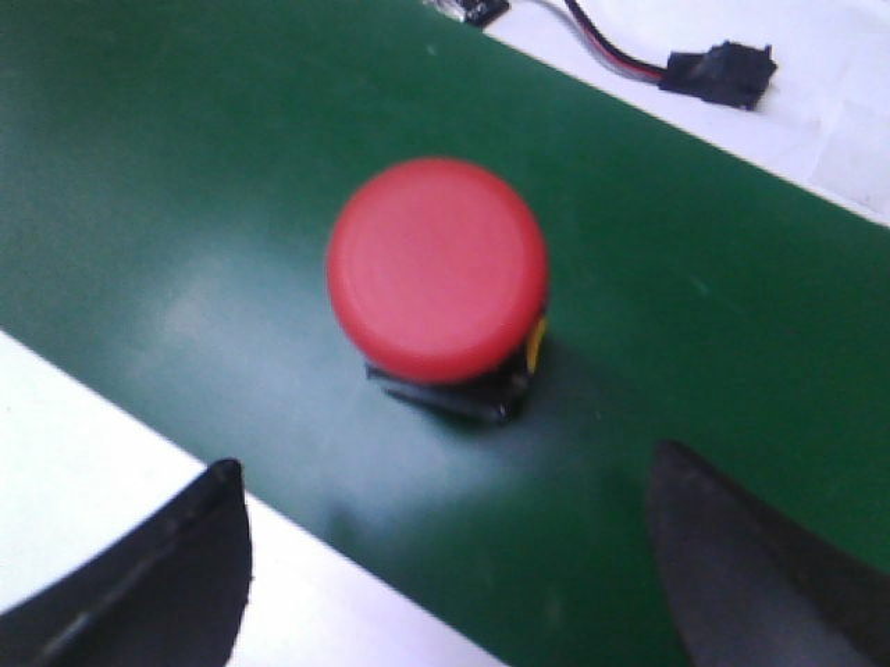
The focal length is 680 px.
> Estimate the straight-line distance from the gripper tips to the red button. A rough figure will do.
about 44 mm
